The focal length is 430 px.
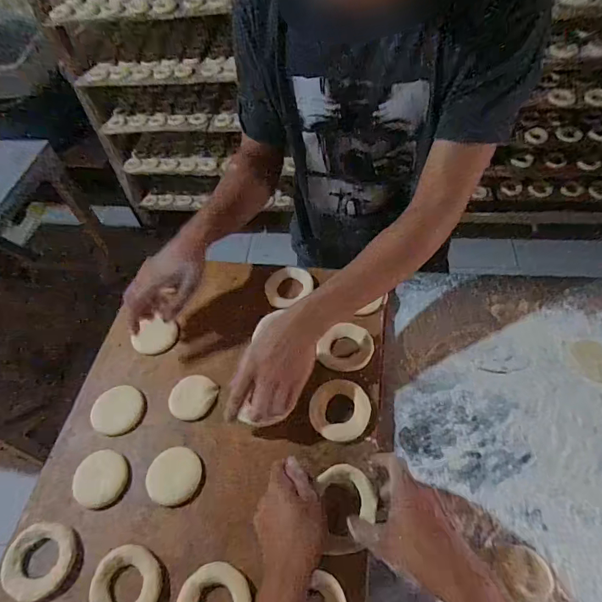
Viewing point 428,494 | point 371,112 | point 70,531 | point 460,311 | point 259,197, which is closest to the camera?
point 428,494

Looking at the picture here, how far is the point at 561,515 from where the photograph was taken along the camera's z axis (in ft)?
1.620

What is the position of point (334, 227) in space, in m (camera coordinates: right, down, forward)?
(0.060, -0.132, 0.761)

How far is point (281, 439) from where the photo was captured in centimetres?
55.2

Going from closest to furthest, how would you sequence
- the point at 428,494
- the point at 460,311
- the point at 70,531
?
the point at 428,494 < the point at 70,531 < the point at 460,311

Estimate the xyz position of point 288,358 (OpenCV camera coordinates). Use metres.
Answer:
(-0.015, 0.071, 0.523)

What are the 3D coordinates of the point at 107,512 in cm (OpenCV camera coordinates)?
(-23.1, 25.2, 51.0)

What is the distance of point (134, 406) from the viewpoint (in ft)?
1.927

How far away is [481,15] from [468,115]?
4.15 inches

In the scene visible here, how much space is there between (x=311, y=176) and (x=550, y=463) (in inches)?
20.86

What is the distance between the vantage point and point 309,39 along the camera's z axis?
1.853 ft

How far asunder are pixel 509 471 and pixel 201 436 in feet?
1.282

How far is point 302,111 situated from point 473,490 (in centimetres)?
56.4

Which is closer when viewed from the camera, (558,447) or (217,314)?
(558,447)

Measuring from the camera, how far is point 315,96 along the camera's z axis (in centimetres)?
60.9

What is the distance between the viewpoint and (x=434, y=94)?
545 mm

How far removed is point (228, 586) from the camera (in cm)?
45.3

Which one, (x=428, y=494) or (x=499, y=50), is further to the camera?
(x=499, y=50)

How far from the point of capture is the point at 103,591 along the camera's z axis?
46.2 cm

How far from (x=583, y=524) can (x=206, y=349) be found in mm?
522

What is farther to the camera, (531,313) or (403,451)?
(531,313)

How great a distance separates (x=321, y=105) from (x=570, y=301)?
475 mm

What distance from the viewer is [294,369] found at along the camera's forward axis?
52.9 centimetres
